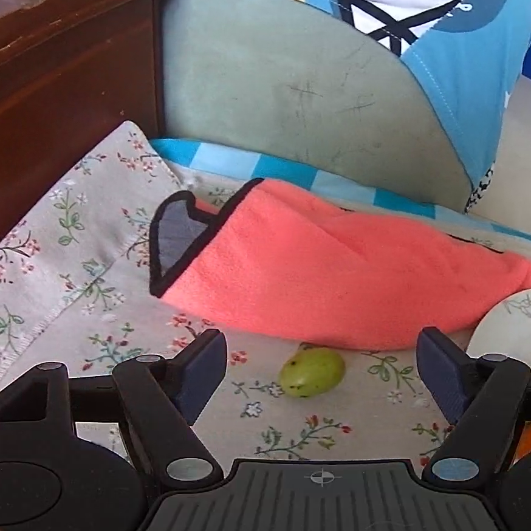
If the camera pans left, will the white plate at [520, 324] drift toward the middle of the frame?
no

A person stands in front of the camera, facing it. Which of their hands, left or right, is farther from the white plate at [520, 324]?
right

